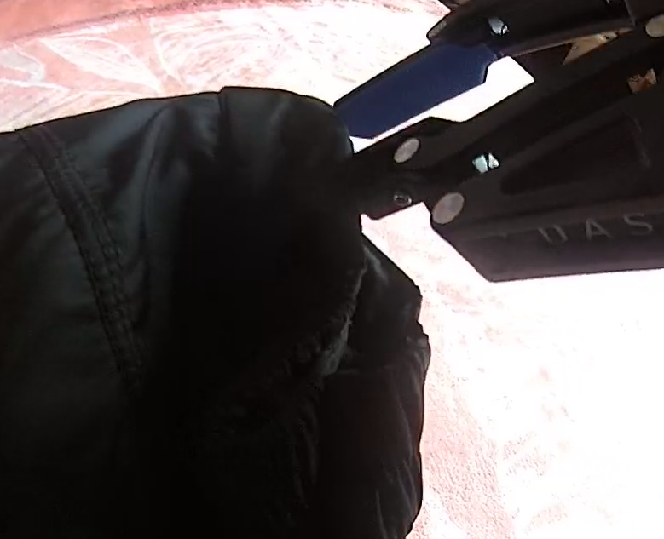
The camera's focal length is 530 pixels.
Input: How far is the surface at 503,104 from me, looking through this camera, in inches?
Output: 3.7 in
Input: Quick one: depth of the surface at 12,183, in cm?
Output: 10.8 cm
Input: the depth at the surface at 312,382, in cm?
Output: 9.9 cm
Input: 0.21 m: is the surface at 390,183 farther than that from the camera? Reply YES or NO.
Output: NO
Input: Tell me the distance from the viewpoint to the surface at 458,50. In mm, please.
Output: 140 mm
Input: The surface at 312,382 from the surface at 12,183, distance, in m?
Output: 0.085 m
